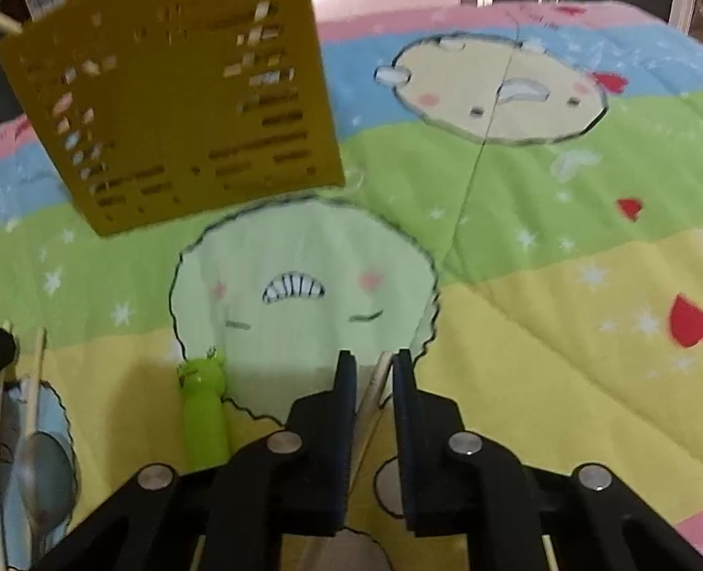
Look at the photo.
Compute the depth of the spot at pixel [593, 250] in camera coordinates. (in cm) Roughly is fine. About 16cm.
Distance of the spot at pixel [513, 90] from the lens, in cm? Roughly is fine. Close to 24cm.
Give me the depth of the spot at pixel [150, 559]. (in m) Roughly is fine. Somewhere near 0.05m.
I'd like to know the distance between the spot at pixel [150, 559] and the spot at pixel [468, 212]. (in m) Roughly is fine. They're about 0.18m apart.
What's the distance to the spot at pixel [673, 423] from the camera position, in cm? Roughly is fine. The spot at pixel [673, 423] sits about 11cm away.
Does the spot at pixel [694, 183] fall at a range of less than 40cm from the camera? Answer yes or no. yes
